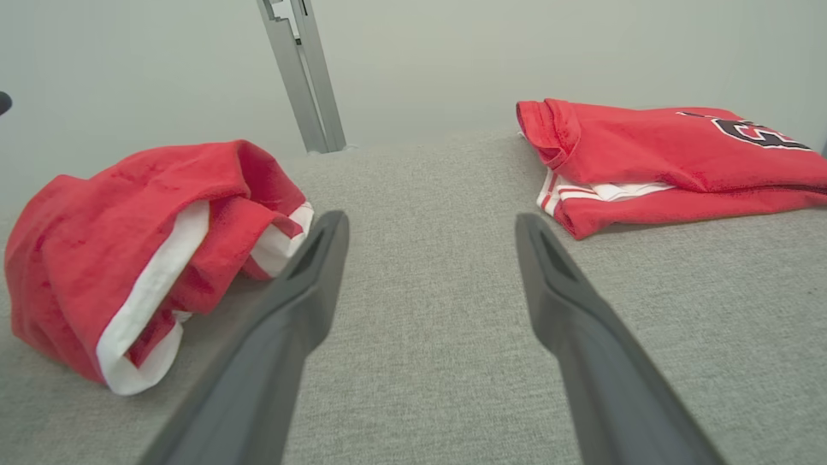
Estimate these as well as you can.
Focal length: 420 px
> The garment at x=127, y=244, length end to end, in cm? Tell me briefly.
Somewhere around 16.7 centimetres.
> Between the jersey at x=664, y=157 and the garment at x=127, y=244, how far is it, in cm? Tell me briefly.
Around 34.6 centimetres, point to point.
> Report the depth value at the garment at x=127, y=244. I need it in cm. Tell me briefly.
Maybe 19.9 centimetres.
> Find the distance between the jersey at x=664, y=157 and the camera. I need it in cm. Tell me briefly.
Approximately 31.5 centimetres.
